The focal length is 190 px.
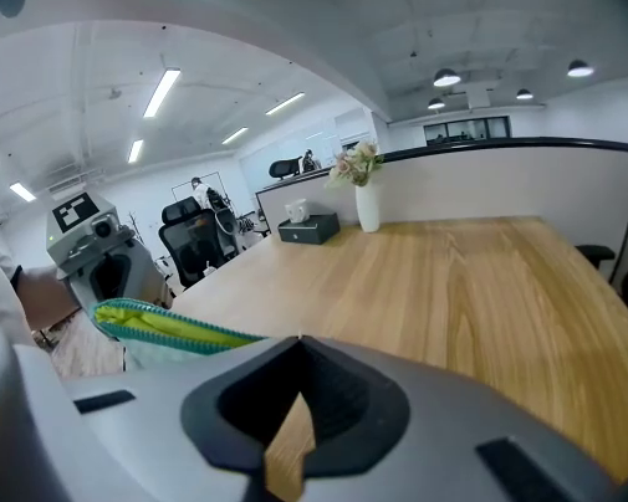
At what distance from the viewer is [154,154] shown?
3762 millimetres

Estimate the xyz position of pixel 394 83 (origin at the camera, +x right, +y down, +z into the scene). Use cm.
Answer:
(203.7, -401.0, 342.5)

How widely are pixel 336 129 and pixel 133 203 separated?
5.700 m

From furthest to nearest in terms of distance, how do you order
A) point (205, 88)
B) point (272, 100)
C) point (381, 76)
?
point (272, 100) > point (381, 76) > point (205, 88)

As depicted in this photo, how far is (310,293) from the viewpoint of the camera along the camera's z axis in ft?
1.471

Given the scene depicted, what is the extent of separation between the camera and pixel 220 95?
298.8 cm

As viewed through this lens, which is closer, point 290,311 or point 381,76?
point 290,311

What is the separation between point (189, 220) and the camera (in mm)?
1417

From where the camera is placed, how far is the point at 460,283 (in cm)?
33.0

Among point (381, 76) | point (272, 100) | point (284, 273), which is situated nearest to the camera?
point (284, 273)

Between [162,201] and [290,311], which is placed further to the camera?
[162,201]

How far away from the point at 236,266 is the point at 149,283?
609 millimetres

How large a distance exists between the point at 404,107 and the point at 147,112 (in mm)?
6230

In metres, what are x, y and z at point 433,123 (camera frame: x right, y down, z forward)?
(3.662, -3.776, 4.472)

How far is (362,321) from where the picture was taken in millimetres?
331

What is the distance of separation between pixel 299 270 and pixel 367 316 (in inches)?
11.09

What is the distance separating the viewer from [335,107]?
412.8cm

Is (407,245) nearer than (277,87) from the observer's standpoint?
Yes

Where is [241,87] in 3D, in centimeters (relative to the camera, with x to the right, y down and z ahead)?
(-149.3, -350.8, 302.7)

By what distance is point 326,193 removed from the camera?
77.9 cm

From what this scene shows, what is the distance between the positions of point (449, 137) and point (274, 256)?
21.515 ft

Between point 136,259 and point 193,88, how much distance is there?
4346mm

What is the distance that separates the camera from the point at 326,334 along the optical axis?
0.322m
